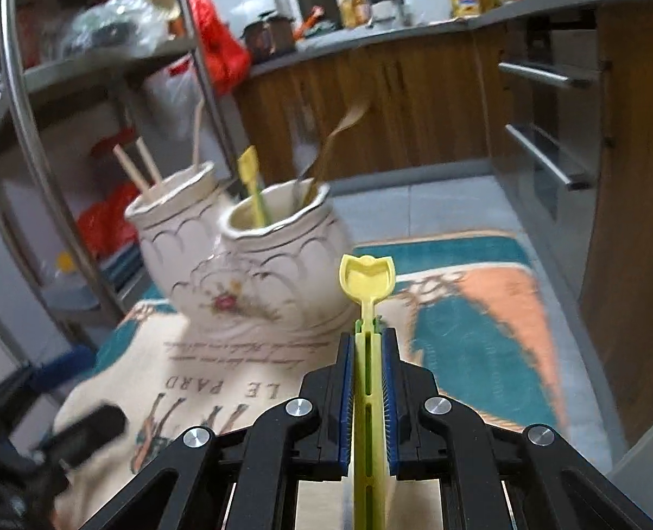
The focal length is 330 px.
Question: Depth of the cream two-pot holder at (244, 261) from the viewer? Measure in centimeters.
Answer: 22.0

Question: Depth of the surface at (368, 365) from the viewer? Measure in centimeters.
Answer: 11.2

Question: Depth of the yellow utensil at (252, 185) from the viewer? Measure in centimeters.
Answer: 25.6

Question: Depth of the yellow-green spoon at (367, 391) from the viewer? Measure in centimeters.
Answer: 10.5

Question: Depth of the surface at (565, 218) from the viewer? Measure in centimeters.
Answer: 65.1

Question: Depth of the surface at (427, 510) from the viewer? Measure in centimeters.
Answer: 12.6

